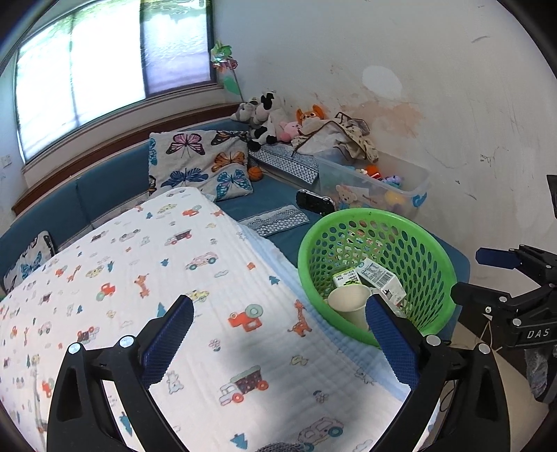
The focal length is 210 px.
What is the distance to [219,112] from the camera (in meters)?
1.38

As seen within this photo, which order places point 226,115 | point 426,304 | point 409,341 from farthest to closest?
point 226,115 → point 426,304 → point 409,341

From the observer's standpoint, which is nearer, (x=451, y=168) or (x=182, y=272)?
(x=182, y=272)

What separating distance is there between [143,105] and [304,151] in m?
1.46

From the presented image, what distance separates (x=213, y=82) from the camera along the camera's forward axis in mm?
1611

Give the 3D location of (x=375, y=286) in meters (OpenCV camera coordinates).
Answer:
(0.176, 0.090, 0.355)

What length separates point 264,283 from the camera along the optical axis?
280mm

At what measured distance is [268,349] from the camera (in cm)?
21.0

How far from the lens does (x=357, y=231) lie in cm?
40.9

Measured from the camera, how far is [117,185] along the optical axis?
92.0 cm

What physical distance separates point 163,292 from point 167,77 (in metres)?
2.02

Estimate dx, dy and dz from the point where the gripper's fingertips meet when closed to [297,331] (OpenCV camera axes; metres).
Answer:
(0.023, 0.073, 0.094)

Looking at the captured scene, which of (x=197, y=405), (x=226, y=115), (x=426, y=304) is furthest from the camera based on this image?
(x=226, y=115)

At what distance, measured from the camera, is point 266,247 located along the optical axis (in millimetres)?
341

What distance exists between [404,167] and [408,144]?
0.11 meters

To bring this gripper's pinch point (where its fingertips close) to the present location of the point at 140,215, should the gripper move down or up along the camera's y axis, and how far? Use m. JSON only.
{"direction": "up", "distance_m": 0.086}

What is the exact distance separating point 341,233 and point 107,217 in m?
1.22

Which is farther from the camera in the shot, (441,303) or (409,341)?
(441,303)

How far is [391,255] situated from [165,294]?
1.400 ft

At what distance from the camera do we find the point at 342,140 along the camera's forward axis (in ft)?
2.89

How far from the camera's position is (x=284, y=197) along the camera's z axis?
105.5 centimetres

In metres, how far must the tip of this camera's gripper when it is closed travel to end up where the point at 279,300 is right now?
0.14

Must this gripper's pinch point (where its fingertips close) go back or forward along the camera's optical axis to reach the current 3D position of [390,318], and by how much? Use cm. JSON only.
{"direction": "back", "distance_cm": 4.9}

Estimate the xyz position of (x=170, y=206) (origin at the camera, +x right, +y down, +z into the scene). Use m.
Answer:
(-0.256, -0.072, 0.462)

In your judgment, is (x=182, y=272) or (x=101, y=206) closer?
(x=182, y=272)

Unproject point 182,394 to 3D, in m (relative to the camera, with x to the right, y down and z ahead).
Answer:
(-0.101, 0.167, 0.165)

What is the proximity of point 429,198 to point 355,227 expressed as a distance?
2.017 ft
